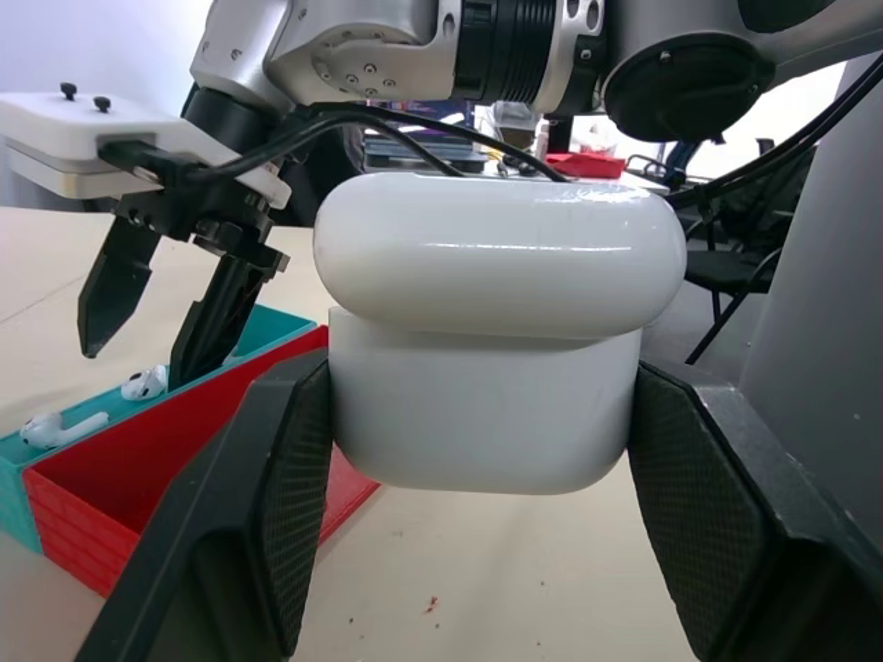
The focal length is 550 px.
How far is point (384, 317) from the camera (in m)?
0.079
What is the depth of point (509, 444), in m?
0.087
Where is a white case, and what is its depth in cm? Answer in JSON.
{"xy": [495, 331], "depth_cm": 7.8}
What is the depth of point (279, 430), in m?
0.070
